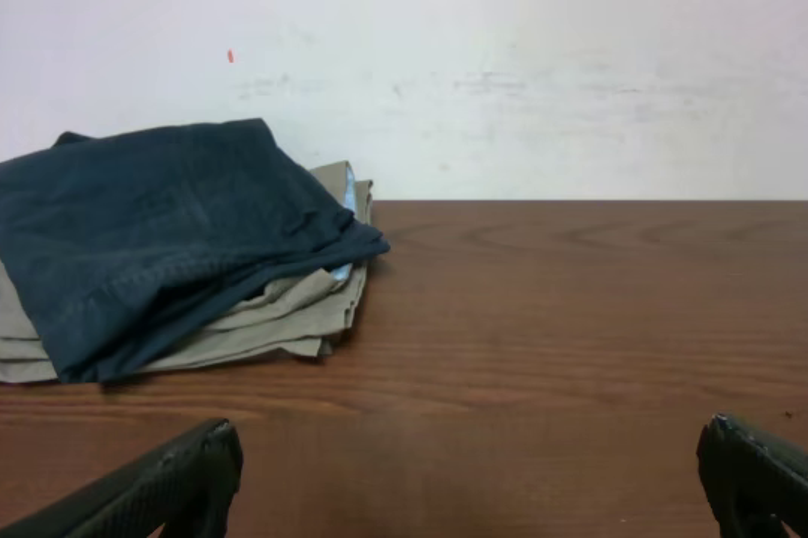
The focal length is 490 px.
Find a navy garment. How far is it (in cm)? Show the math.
Pixel: (150, 221)
Edges: (17, 290), (291, 159)
Size in the image = √((291 − 17)² + (290 − 159)²) = 304 px
True size ≈ 24.5 cm
Depth = focal length × true size / size in the image = 490 × 24.5 / 304 = 39.5 cm
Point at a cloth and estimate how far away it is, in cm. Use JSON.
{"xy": [294, 334], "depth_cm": 34.2}
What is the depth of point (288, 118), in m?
0.549
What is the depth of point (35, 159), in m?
0.411
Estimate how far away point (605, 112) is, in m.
0.576
